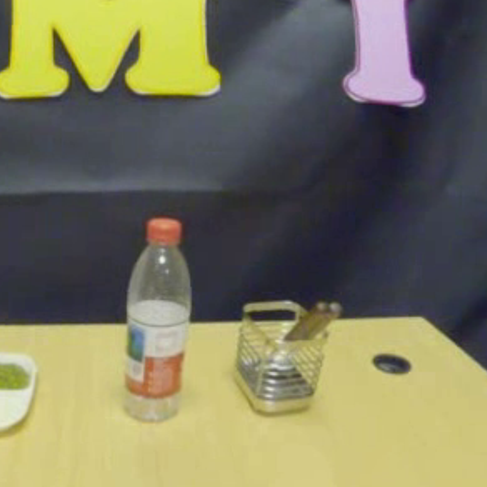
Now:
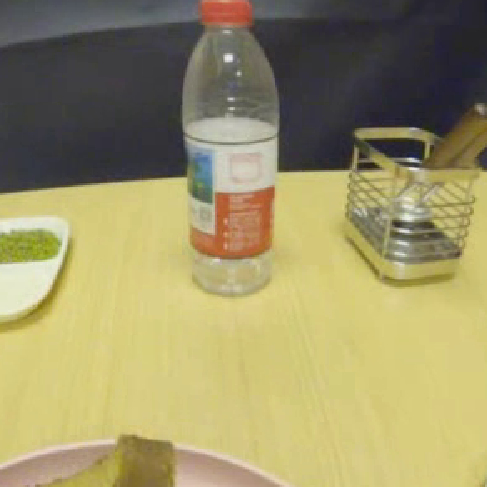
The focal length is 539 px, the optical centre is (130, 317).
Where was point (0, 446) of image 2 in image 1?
out of view
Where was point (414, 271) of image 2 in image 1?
[279, 406]
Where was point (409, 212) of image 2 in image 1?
[279, 365]
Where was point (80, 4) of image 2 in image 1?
[49, 166]
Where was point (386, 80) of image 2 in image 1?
[287, 240]
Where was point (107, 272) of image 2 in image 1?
[65, 401]
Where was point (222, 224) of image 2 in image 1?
[148, 375]
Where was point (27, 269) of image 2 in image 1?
[7, 395]
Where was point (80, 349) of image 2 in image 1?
[48, 453]
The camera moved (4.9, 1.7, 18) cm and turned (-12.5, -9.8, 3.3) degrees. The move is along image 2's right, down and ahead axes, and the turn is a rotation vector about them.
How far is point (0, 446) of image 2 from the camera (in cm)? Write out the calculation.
Same point in image 1: out of view, so can't triangulate
Depth by eye ≈ 29.2 cm
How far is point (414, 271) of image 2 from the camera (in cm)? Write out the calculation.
Same point in image 1: (279, 406)
Lens distortion: too large to triangulate
Depth by eye ≈ 38.3 cm
